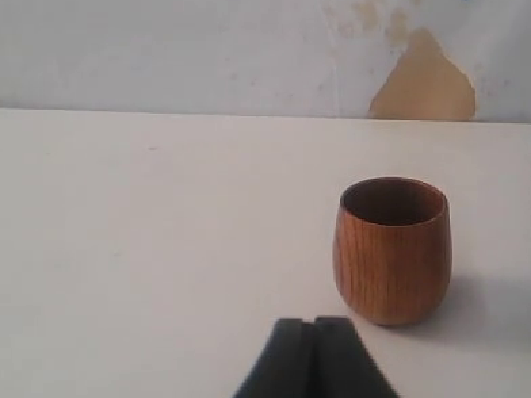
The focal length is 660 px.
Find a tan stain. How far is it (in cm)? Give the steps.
Location: (426, 85)
Endpoints: (422, 29), (422, 119)
Span in the image = 119 - 29 = 90 px
Actual span ≈ 9.9 cm
Depth = focal length × actual span / span in the image = 660 × 9.9 / 90 = 72.6 cm
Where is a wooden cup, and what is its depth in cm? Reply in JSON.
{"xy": [392, 241], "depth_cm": 37.8}
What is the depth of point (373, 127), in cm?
72.1
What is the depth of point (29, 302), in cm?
45.1
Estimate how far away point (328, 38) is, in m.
0.70
